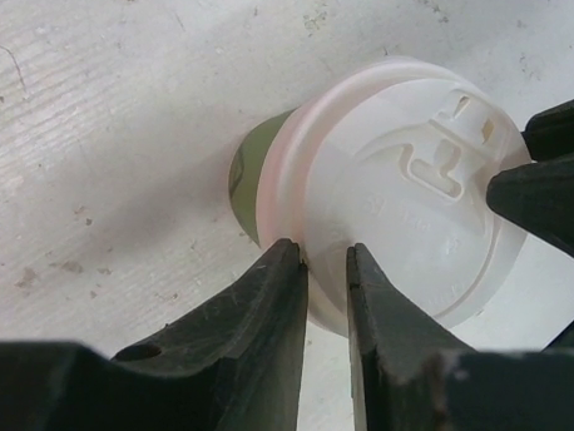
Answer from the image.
Operator: Starting at the camera, which would the arm touch after the longer straight move, the lidless green cup seen at (250, 155) or the white lid seen at (412, 152)?
Robot: The lidless green cup
Operator: Using a camera frame where z increases straight out from the lens, is the z value of the lidless green cup seen at (250, 155) larger than that of the white lid seen at (412, 152)?
Robot: Yes
Operator: Suppose the picture is reflected across a vertical line. Would the lidless green cup seen at (250, 155) then sit to the right or left of the white lid seen at (412, 152)?
Robot: Right
